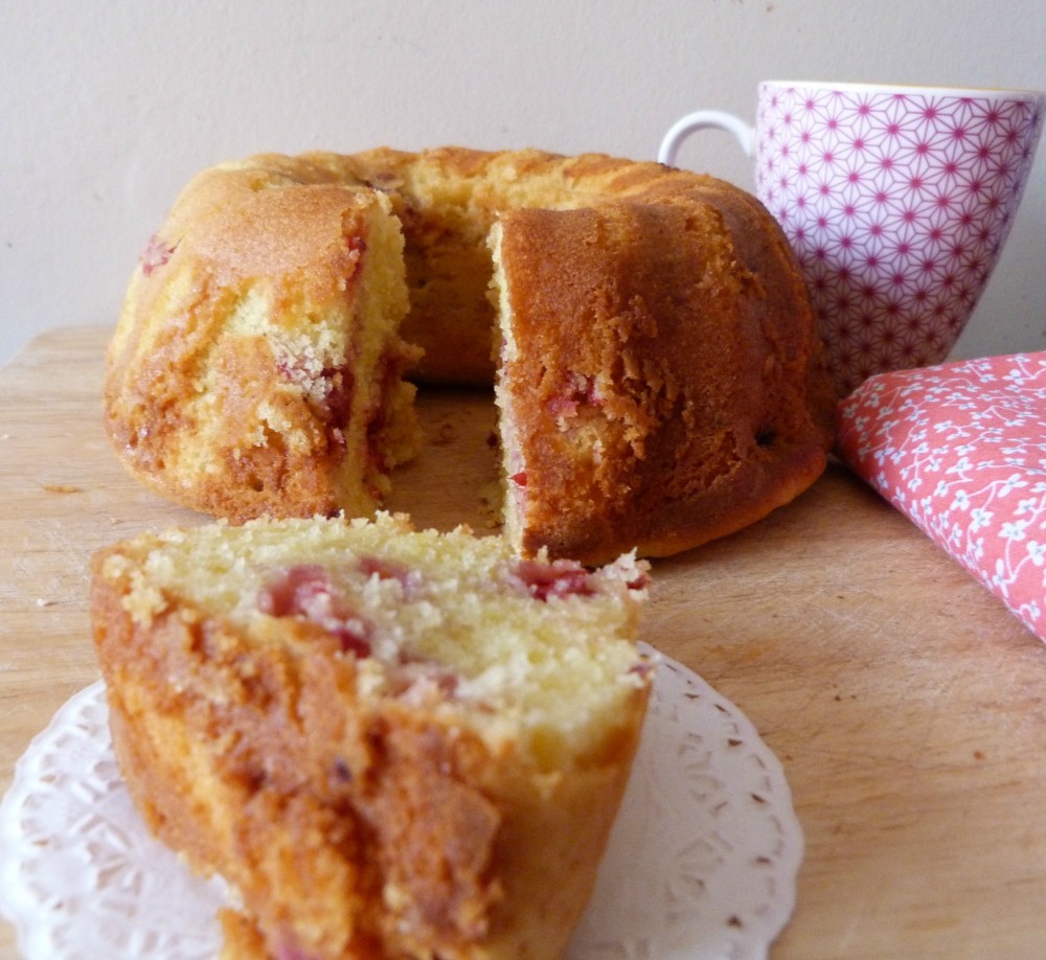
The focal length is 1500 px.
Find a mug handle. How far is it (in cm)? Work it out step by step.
Location: (705, 124)
Opposite edges: (661, 141), (753, 127)
Span in pixels = √((753 − 661)² + (141 − 127)²) = 93 px
Real span ≈ 2.8 cm
Distance = focal length × real span ÷ span in pixels = 1500 × 2.8 ÷ 93 = 45.2 cm
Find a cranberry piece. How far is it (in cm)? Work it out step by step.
Location: (316, 606)
Opposite edges: (272, 578), (369, 639)
Span in pixels = √((369 − 272)² + (639 − 578)²) = 115 px
Real span ≈ 2.1 cm
Distance = focal length × real span ÷ span in pixels = 1500 × 2.1 ÷ 115 = 27.4 cm
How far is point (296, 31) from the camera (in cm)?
48.1
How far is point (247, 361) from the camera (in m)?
0.367
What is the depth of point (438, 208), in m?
0.449
